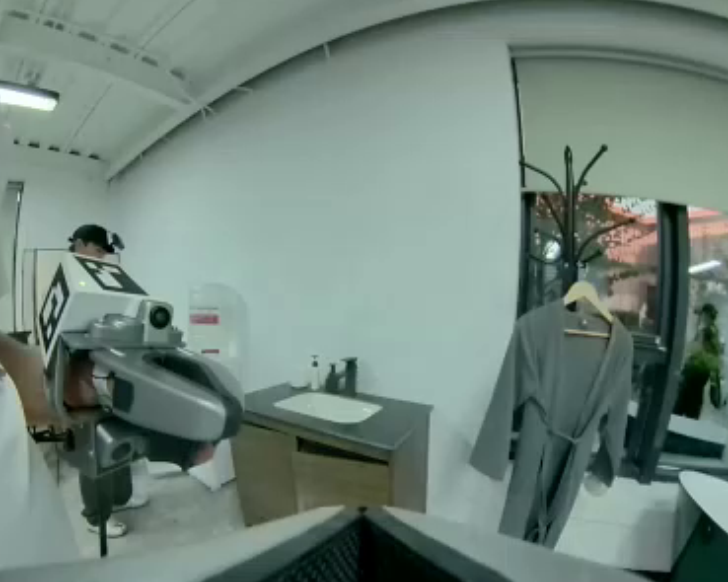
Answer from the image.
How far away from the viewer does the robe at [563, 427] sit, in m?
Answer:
0.737m
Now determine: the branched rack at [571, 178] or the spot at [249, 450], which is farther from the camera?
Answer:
the spot at [249, 450]
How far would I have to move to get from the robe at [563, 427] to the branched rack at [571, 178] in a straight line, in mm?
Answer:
784mm
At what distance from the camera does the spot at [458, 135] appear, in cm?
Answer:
124.0cm
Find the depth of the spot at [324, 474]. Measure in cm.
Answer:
85.9cm
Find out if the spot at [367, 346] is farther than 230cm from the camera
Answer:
no
